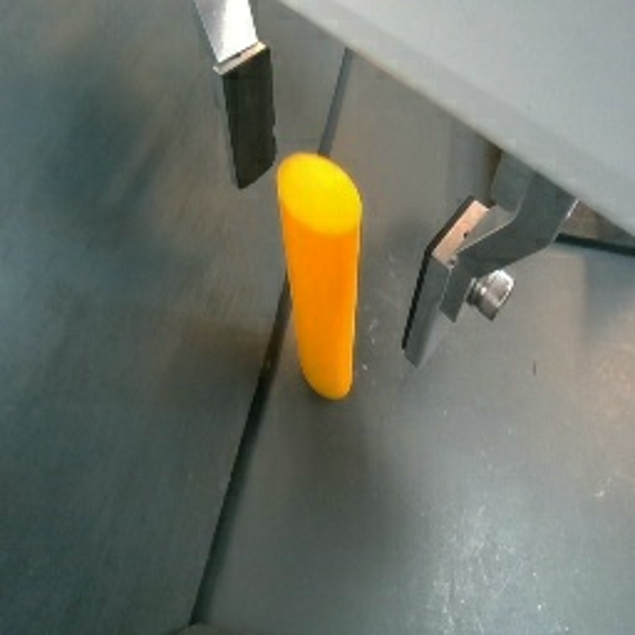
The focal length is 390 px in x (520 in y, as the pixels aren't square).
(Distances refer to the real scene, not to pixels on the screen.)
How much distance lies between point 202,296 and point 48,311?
0.065 m

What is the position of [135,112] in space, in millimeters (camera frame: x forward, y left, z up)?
(188, 86, 75)

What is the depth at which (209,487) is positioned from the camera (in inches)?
6.97

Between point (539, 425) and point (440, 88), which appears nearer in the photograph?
point (440, 88)

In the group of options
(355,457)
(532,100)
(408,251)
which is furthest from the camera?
(408,251)

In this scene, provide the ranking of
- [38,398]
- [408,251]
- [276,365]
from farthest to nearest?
[408,251]
[276,365]
[38,398]

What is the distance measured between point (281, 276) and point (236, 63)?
0.374 ft

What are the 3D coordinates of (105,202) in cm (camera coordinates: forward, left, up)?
(17.1, 9.1, 3.8)

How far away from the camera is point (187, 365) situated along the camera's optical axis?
181 mm

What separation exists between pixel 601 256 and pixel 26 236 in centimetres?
30.4

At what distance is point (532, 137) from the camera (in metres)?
0.065

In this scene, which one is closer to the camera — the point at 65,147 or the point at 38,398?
the point at 38,398

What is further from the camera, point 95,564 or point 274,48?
point 274,48

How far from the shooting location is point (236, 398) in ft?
0.637

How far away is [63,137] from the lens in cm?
16.5

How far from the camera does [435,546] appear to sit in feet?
0.583

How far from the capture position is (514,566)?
0.565ft

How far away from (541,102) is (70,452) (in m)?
0.166

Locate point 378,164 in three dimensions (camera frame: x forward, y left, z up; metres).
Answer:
(0.280, -0.049, 0.083)

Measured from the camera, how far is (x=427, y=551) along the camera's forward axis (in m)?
0.177

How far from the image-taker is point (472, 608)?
6.57 inches

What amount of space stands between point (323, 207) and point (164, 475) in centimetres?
10.9

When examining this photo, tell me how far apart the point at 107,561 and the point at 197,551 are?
0.036 m
